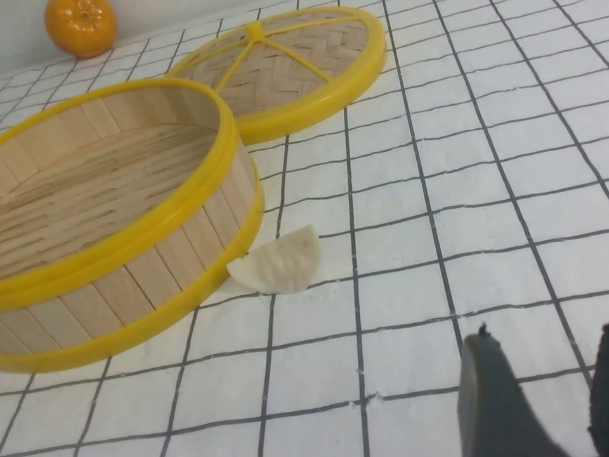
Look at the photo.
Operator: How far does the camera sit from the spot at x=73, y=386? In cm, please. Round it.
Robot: 32cm.
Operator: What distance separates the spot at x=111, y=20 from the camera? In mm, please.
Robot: 718mm.
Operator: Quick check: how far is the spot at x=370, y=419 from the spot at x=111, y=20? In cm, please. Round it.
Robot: 63cm.
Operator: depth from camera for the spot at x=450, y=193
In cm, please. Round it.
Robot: 35cm.
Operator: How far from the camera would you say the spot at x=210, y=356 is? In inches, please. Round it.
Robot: 12in.
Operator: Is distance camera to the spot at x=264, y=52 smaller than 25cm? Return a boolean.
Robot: False
